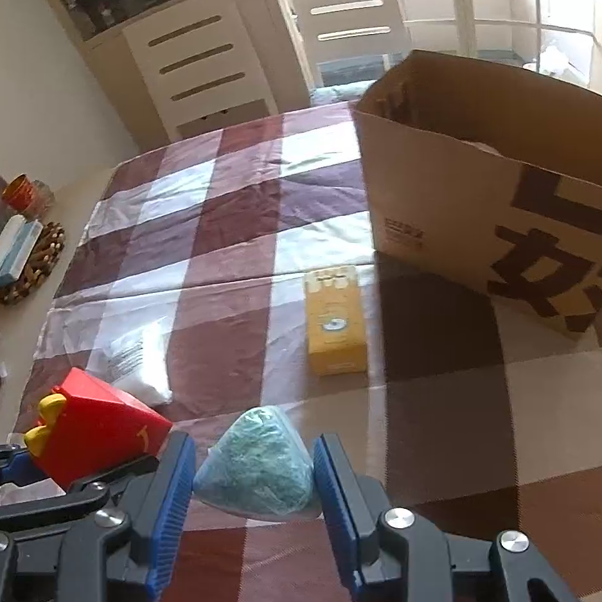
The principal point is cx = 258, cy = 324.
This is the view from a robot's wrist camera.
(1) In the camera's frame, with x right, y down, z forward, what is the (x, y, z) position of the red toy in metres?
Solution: [-0.069, 0.039, 0.157]
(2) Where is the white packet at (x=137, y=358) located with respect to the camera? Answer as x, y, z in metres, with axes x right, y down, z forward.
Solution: [-0.109, 0.020, 0.365]
